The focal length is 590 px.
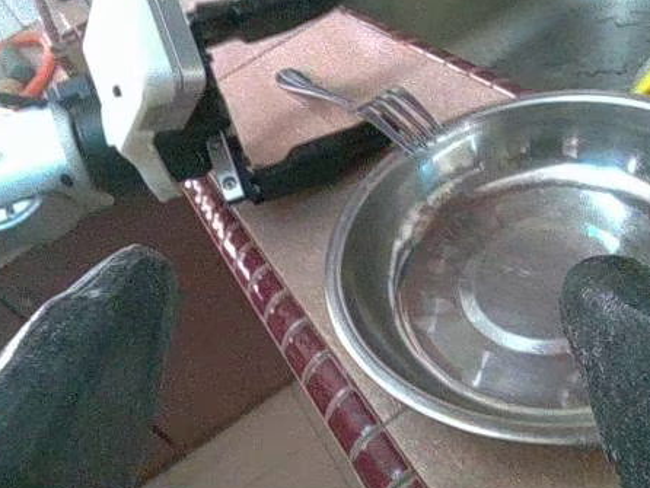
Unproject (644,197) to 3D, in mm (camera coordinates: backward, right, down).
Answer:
(-209, 115, -17)

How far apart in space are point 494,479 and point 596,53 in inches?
19.00

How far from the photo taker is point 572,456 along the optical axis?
167 millimetres

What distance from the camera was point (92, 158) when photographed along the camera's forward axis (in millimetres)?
254

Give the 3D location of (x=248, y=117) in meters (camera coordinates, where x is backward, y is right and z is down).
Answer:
(-0.359, -0.047, -0.078)

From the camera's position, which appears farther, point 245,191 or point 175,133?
point 245,191

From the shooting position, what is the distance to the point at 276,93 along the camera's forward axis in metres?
0.367

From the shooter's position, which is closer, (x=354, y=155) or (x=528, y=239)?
(x=528, y=239)

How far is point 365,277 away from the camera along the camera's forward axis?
0.711 ft

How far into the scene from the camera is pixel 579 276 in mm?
92

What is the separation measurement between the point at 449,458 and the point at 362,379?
1.71 inches

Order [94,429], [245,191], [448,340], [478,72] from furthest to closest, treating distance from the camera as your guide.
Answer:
[478,72] → [245,191] → [448,340] → [94,429]

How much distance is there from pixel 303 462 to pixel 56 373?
0.976 metres

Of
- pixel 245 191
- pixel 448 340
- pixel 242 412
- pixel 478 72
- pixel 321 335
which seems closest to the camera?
pixel 448 340

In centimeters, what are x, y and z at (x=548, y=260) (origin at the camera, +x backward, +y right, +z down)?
(-21.5, 8.2, 0.6)

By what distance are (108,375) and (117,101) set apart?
0.172 metres

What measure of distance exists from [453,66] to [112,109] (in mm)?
186

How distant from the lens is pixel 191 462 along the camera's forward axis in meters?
1.059

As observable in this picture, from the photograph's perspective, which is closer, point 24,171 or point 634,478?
point 634,478

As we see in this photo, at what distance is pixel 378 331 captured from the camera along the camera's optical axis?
0.201 m

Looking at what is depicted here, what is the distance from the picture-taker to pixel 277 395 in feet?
3.536

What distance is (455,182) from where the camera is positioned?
0.784ft

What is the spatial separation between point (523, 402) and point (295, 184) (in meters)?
0.145
